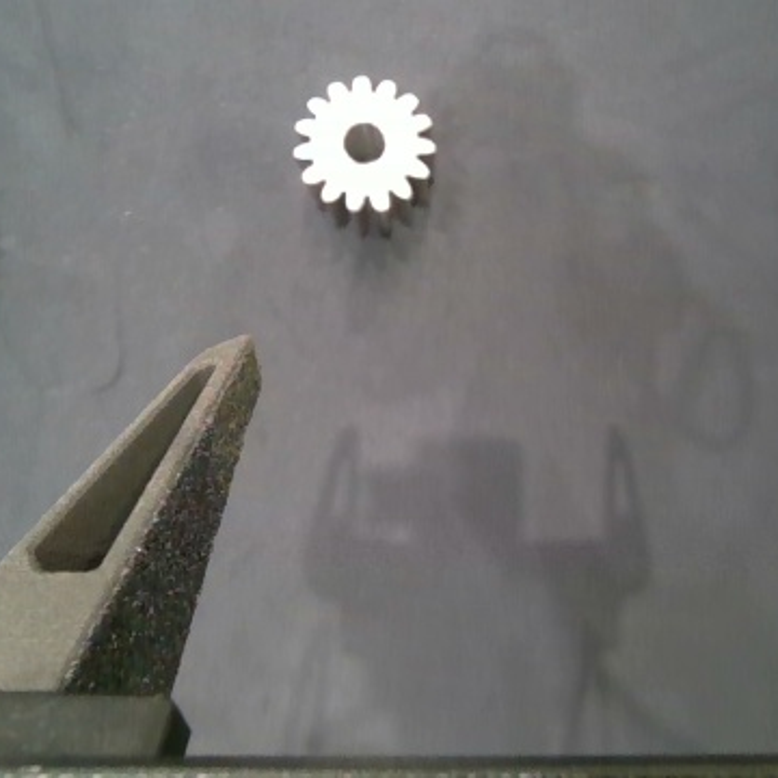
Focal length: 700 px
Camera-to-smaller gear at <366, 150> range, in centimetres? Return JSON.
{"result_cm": 26.6}
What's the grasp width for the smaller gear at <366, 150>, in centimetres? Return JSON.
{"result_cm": 4.8}
